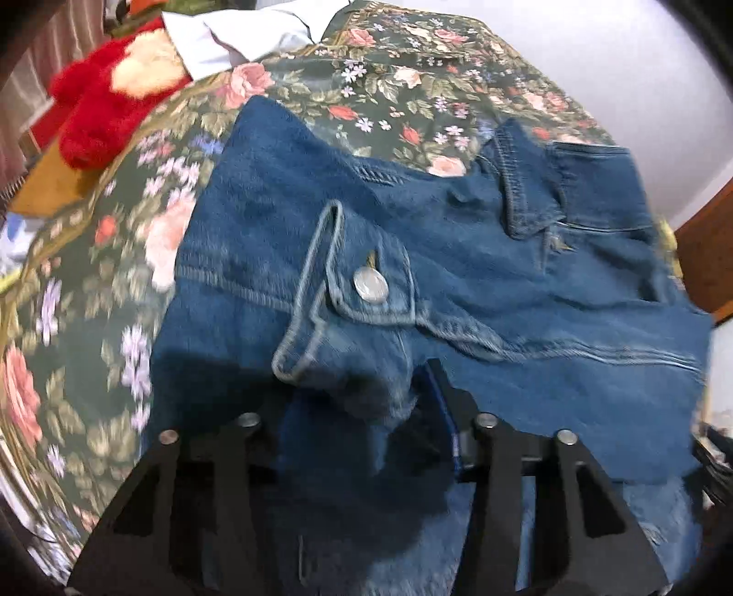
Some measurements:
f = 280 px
depth of the floral bedspread near (389, 91): 21.2 cm
the metal button near (369, 286) camera distance: 11.0 cm
which nearer the blue denim jacket near (458, 275) or the spot at pixel (324, 230): the spot at pixel (324, 230)
the spot at pixel (395, 393) distance to camera: 10.2 cm
